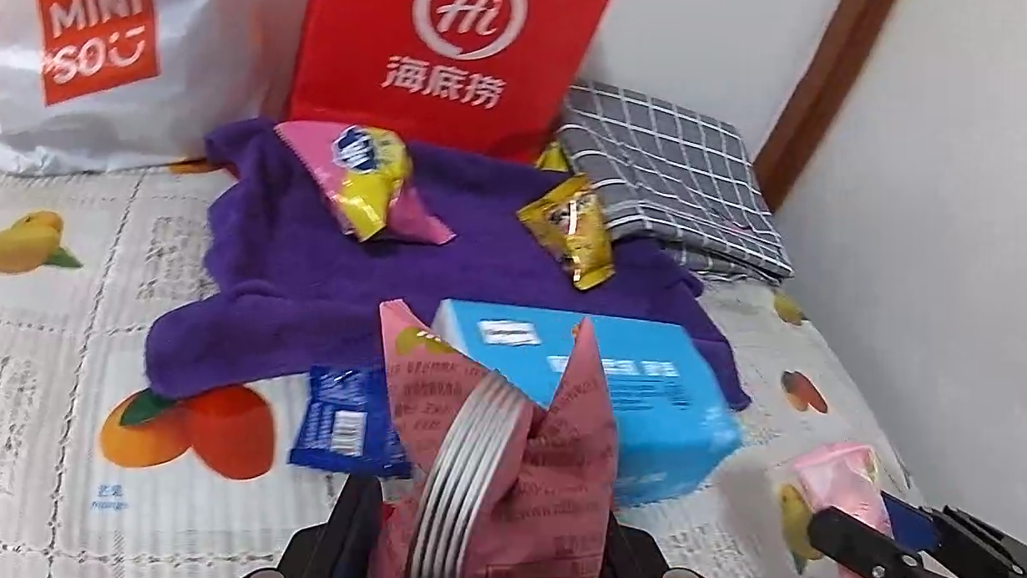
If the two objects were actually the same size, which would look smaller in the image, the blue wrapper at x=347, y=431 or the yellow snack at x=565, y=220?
The yellow snack.
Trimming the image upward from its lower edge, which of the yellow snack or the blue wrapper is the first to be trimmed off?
The blue wrapper.
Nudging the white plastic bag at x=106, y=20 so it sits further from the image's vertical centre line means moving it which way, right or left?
Left.
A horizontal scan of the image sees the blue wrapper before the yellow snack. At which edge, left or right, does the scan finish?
Right.
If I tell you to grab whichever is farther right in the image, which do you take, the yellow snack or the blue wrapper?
The yellow snack.
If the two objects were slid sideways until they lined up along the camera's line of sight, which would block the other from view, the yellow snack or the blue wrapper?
The blue wrapper.
